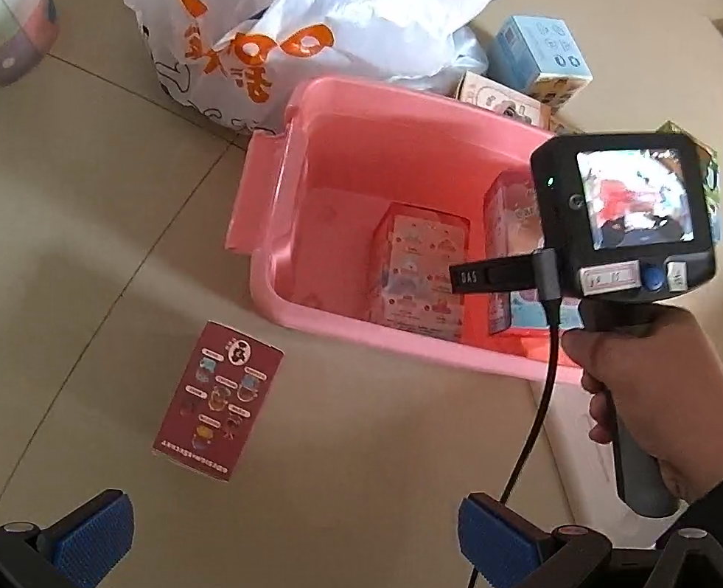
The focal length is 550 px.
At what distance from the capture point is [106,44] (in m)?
0.519

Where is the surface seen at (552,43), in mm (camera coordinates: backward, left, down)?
(-509, -203, -265)

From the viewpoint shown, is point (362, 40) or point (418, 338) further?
point (362, 40)

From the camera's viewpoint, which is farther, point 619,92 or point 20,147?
point 619,92

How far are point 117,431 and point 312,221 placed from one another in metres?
0.256

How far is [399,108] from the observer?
1.290 ft

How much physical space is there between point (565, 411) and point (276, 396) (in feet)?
0.899

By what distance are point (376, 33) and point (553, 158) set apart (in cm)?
21.4

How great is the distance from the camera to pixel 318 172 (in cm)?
48.1

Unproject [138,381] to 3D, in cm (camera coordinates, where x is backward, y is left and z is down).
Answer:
(-44.3, 19.2, 7.3)

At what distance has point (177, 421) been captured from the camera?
364 millimetres

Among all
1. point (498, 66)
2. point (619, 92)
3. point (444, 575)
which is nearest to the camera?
point (444, 575)

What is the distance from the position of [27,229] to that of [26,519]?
27.4cm

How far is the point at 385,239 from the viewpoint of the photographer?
441 mm

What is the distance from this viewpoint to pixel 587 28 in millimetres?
660

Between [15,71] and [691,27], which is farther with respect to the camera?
[691,27]

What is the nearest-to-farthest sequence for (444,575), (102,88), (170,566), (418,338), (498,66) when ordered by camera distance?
(418,338), (170,566), (444,575), (102,88), (498,66)

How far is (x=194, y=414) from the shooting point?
1.205 ft

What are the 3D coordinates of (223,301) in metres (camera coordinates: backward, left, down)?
(-0.474, 0.121, 0.005)

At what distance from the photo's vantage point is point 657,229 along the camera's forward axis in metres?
0.230

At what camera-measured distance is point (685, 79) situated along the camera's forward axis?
684 mm

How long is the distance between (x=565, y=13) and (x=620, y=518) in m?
0.637

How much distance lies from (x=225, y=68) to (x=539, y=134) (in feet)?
0.820
